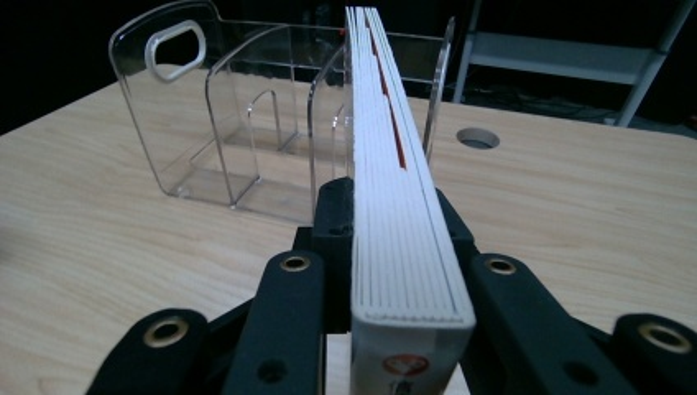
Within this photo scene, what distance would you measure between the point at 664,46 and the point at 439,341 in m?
1.847

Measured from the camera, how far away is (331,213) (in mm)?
90

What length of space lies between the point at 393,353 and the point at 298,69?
1.172ft

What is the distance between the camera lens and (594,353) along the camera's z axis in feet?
0.171

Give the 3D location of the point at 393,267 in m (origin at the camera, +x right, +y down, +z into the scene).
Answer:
(0.009, 0.013, 0.067)

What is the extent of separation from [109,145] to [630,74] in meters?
1.839

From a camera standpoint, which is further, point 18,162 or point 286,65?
point 18,162

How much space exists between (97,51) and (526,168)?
1.410 metres

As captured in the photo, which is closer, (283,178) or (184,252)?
(184,252)

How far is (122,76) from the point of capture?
0.273 m

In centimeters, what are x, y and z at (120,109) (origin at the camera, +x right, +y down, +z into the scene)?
(-31.2, -12.0, 48.7)

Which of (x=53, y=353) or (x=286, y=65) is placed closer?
(x=53, y=353)

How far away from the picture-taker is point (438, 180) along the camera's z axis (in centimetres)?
35.8

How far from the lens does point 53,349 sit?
22.7cm

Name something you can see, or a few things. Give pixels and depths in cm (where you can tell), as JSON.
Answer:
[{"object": "book", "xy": [392, 175], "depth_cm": 8.8}, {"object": "clear acrylic organizer", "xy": [249, 124]}]

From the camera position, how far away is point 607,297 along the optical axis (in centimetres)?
25.2

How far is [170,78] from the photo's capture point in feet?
1.034

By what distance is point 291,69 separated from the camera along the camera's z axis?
0.376 meters
